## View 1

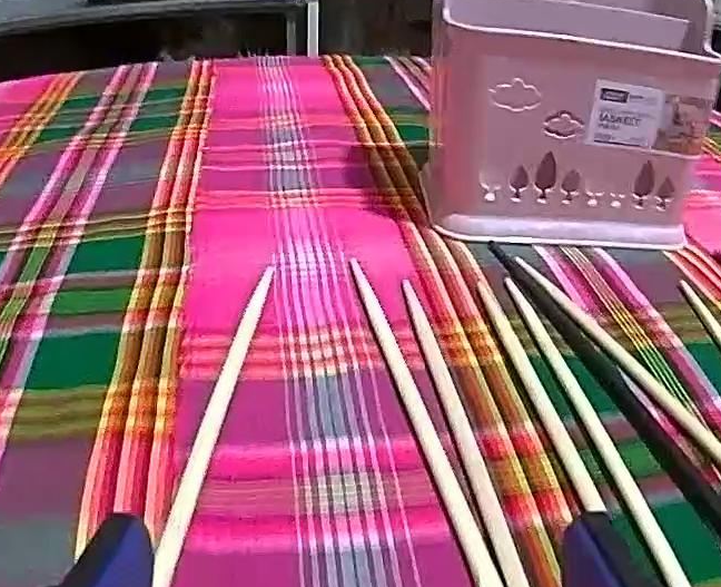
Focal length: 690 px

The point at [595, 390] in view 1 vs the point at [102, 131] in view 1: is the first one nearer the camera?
Yes.
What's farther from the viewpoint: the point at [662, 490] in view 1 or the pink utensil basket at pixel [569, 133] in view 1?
In terms of distance to the camera, between the point at [662, 490] in view 1 and the pink utensil basket at pixel [569, 133] in view 1 the larger belongs to the pink utensil basket at pixel [569, 133] in view 1.
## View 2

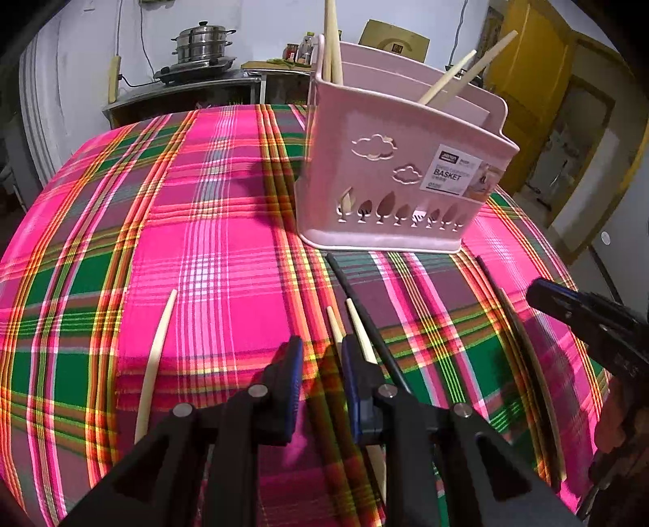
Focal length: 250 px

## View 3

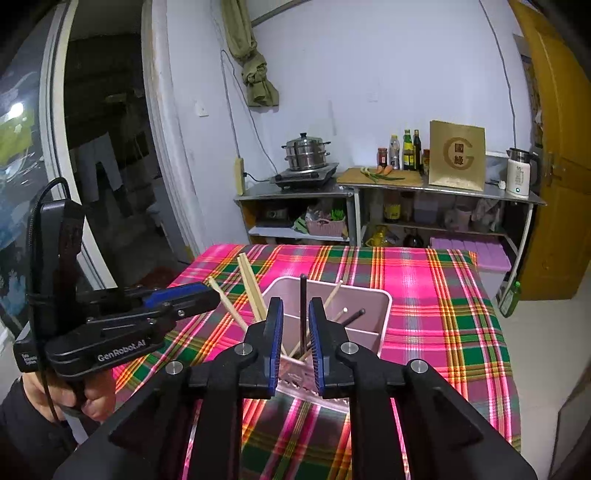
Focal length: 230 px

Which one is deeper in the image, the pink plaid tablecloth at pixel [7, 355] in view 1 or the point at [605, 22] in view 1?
Seen from the camera, of the point at [605, 22] in view 1 and the pink plaid tablecloth at pixel [7, 355] in view 1 the further one is the point at [605, 22] in view 1.
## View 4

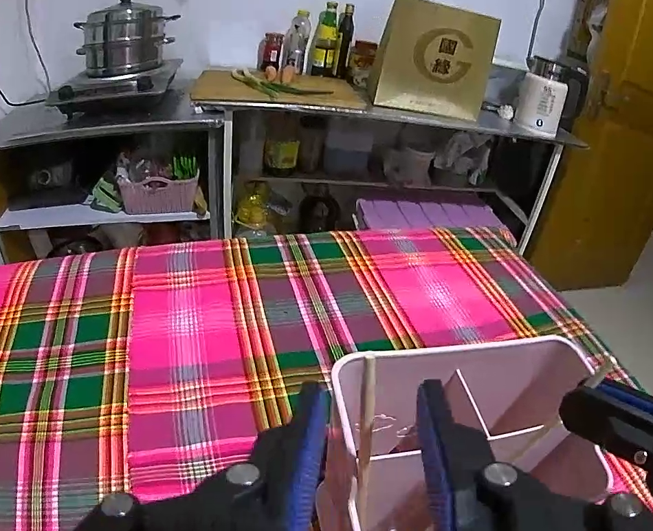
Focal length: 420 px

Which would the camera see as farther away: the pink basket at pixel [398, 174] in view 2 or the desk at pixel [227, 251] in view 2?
Comparing the pink basket at pixel [398, 174] in view 2 with the desk at pixel [227, 251] in view 2, the object at greater depth is the desk.
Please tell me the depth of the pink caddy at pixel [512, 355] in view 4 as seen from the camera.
The distance between the lens and the pink caddy at pixel [512, 355] in view 4 is 8.7 in.
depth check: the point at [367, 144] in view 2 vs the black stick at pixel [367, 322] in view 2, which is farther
Seen from the camera, of the point at [367, 144] in view 2 and the black stick at pixel [367, 322] in view 2 the further one is the black stick at pixel [367, 322] in view 2.
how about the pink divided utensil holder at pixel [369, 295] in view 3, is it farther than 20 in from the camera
No.
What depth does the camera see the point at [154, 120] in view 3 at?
In camera coordinates, the point at [154, 120] in view 3 has a depth of 37.3 in.
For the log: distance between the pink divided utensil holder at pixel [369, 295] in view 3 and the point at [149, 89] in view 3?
The point at [149, 89] in view 3 lies at a distance from the pink divided utensil holder at pixel [369, 295] in view 3 of about 57.1 in.
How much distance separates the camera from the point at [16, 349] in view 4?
The distance from the camera to the point at [16, 349] in view 4 is 13.0 in.
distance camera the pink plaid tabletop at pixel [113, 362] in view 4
The camera sees the pink plaid tabletop at pixel [113, 362] in view 4 at a depth of 13.4 in.
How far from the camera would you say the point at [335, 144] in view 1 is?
Relative to the camera, the point at [335, 144] in view 1 sits at a depth of 18.0 in.
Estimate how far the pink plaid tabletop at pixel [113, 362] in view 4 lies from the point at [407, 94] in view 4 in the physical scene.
The Euclidean distance from the point at [407, 94] in view 4 to the pink plaid tabletop at pixel [113, 362] in view 4 measures 37.9 in.
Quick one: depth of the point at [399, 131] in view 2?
The point at [399, 131] in view 2 lies at roughly 4.4 in from the camera.
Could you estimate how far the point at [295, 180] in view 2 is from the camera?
In camera coordinates, the point at [295, 180] in view 2 has a depth of 8.9 in.
